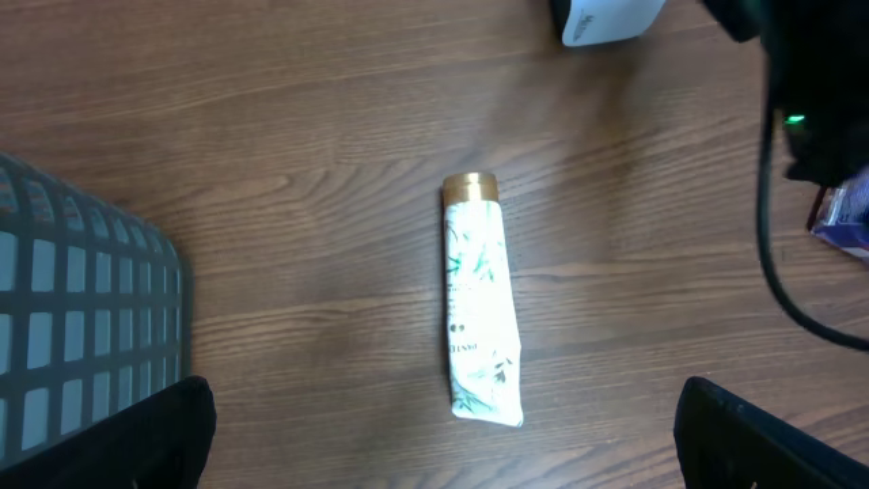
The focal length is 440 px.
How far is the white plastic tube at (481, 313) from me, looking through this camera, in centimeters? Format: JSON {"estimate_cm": 35.6}
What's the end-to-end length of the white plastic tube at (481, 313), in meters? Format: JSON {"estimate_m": 0.202}
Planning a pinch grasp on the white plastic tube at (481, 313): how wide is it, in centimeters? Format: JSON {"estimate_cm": 5.4}
